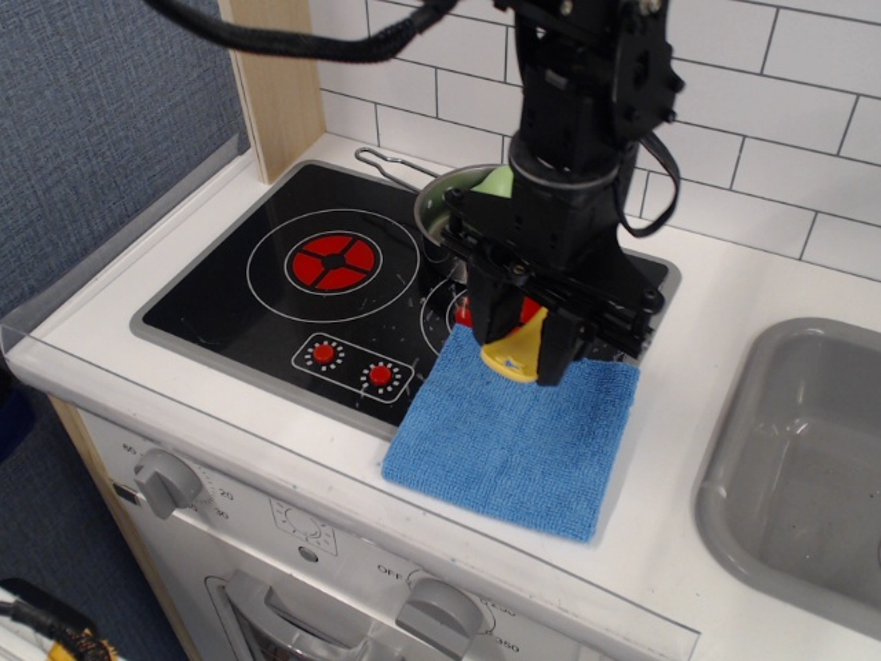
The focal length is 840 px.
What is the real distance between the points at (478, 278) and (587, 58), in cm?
10.7
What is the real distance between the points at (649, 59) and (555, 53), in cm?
3.4
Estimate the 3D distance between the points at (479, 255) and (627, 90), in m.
0.106
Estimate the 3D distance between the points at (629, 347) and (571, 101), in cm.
10.5
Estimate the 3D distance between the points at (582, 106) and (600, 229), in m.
0.074
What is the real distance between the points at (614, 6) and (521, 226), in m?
0.101
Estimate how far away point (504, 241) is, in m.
0.335
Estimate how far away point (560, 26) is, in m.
0.227
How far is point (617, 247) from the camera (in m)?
0.335
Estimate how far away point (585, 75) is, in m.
0.273
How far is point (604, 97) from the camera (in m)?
0.272
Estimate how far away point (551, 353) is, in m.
0.351
